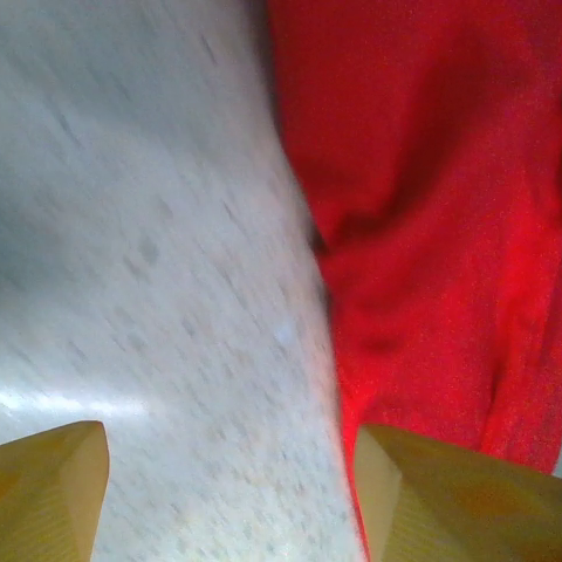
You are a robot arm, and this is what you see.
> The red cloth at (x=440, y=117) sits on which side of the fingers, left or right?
right
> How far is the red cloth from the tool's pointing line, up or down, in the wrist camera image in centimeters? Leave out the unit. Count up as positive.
+5.3
